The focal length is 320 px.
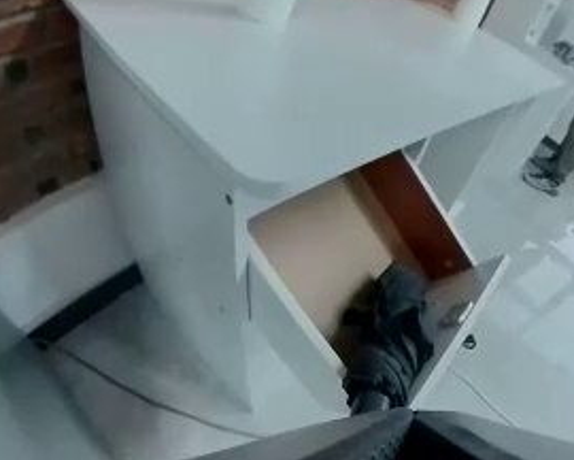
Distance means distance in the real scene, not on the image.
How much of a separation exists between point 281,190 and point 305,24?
31.6cm

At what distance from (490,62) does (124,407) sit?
1.123m

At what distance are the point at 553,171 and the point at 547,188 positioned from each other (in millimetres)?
123

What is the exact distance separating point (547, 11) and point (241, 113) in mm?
1904

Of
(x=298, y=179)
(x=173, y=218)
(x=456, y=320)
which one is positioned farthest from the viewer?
(x=173, y=218)

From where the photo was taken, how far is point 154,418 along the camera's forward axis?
0.720 meters

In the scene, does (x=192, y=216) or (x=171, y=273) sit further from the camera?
(x=171, y=273)

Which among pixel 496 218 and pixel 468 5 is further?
pixel 496 218

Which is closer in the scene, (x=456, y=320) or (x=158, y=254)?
(x=456, y=320)

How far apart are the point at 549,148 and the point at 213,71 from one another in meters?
2.805

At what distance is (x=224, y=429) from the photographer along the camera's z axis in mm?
712

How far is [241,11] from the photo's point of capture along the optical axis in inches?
14.07

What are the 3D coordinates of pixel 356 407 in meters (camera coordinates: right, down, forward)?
(0.048, 0.144, 0.236)

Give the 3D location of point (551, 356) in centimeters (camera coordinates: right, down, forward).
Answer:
(91.6, 46.5, 83.1)

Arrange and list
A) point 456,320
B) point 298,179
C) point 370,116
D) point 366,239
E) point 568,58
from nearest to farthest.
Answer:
point 298,179, point 370,116, point 456,320, point 366,239, point 568,58

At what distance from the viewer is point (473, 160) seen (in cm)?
84.6

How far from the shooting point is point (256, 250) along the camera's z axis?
31.2cm

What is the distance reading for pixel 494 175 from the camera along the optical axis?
1.566 meters

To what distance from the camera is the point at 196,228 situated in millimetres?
341

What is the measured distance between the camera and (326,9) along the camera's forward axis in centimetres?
47.4

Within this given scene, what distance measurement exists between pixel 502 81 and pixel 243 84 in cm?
47.9

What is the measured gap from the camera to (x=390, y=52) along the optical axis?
0.375 m

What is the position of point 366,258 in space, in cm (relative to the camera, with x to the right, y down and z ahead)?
(11.9, 4.4, 48.0)
